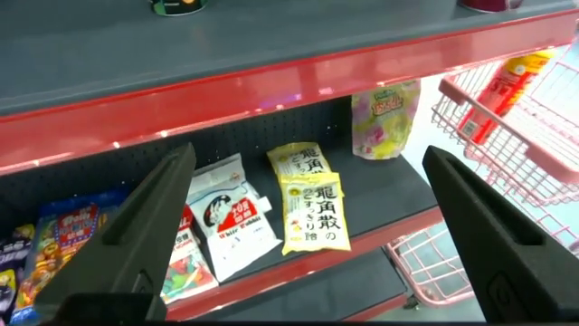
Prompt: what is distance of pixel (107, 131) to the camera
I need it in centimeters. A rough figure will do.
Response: 23 cm

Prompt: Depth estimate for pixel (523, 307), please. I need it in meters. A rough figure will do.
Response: 0.08 m

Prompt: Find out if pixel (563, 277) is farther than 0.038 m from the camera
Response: yes

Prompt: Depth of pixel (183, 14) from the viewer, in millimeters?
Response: 335 mm

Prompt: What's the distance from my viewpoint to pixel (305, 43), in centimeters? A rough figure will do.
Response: 27 cm

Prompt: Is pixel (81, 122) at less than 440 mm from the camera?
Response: yes

